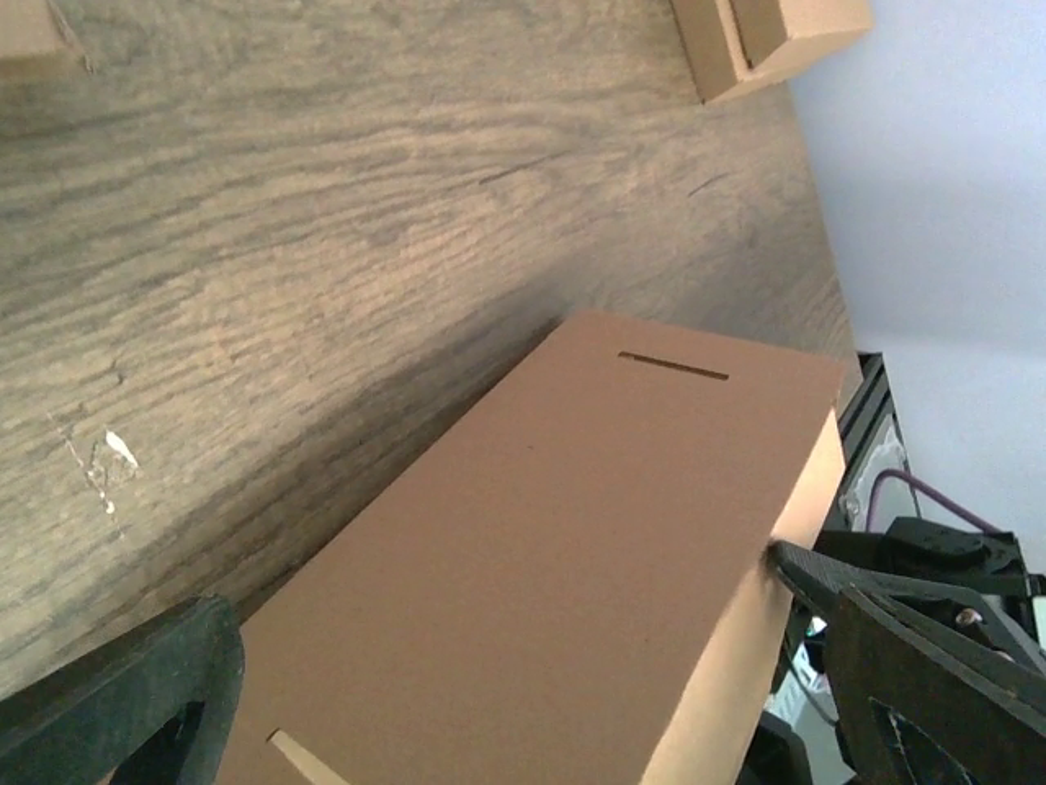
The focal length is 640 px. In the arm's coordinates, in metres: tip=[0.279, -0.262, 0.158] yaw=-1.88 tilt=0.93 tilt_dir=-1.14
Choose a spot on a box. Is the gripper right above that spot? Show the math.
Box: pixel (553, 605)
Going straight down, the gripper lands at: (197, 559)
Error right in the picture: about 0.061 m
Error up in the picture: about -0.010 m
Picture right, in the arm's axes = (cos(yaw), sin(yaw)) = (cos(-1.88), sin(-1.88)) = (-0.304, -0.953)
Picture up, in the arm's axes = (-sin(yaw), cos(yaw)) = (0.953, -0.304)
Move = error right * picture right + error up * picture up = 0.061 * (-0.304, -0.953) + (-0.010) * (0.953, -0.304) = (-0.028, -0.055) m
Target = tip + move = (0.279, -0.262) + (-0.028, -0.055) = (0.251, -0.317) m
Distance to move = sqrt((-0.028)^2 + (-0.055)^2) = 0.062 m
Lined up (within 0.02 m)? 0.062 >= 0.02, so no
